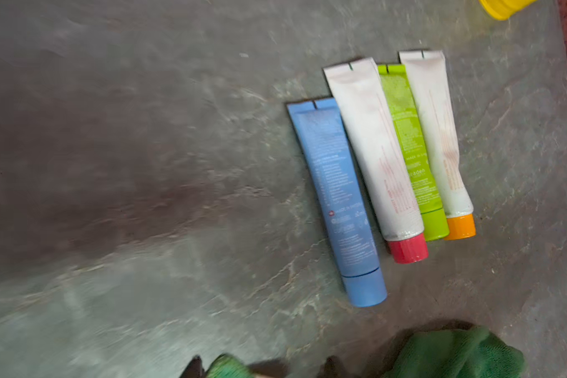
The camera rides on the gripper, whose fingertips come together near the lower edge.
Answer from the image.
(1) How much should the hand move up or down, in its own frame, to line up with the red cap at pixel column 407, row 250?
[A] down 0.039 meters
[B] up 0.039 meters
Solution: A
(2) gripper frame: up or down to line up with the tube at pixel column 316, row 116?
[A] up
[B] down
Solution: A
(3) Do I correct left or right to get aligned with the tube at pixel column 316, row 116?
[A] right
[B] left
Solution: A
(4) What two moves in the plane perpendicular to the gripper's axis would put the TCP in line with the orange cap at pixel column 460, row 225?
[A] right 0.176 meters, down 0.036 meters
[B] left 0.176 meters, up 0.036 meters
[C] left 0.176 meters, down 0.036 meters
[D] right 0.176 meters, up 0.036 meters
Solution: A
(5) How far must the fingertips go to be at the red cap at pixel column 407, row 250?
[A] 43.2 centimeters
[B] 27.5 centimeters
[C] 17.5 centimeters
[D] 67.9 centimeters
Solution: C
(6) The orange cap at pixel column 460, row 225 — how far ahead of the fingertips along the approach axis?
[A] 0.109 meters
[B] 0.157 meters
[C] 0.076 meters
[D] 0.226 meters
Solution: B
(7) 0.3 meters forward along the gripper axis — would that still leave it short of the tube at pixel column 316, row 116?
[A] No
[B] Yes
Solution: A
